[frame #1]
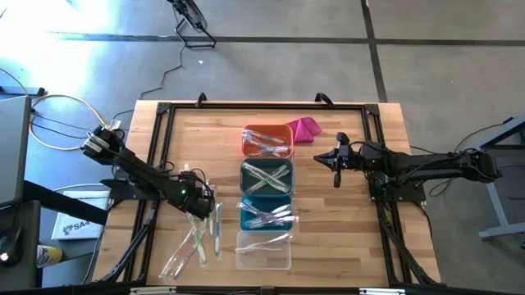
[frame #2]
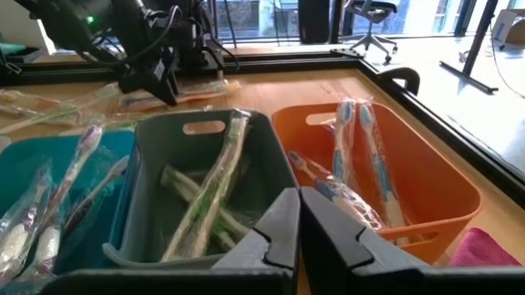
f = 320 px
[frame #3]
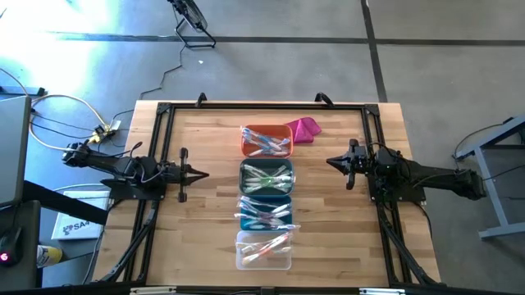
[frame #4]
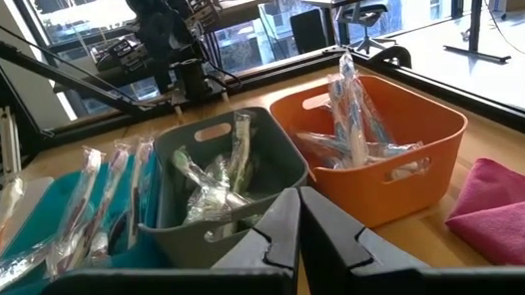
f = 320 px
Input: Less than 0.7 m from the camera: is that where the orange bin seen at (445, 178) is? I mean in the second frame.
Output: Yep.
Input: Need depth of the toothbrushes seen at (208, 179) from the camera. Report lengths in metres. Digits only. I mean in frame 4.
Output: 0.303
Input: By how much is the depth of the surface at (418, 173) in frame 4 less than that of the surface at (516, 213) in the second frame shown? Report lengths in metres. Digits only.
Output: 0.086
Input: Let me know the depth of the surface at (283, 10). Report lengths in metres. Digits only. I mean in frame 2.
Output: 3.445
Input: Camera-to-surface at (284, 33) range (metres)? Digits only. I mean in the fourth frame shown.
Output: 3.590
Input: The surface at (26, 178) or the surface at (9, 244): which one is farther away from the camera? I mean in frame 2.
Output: surface at (26, 178)
